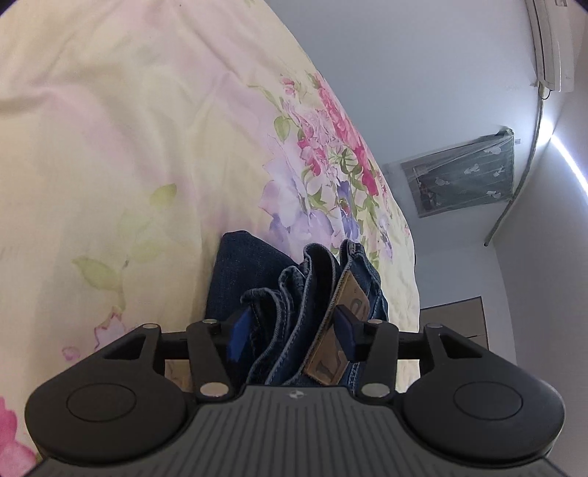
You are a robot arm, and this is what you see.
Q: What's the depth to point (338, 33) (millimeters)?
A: 1154 millimeters.
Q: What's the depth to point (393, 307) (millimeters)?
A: 512 millimeters.
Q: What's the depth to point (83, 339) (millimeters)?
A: 89 millimeters.
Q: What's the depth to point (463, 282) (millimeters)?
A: 2694 millimeters.
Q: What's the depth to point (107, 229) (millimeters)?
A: 111 millimeters.
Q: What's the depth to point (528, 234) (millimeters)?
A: 1956 millimeters.
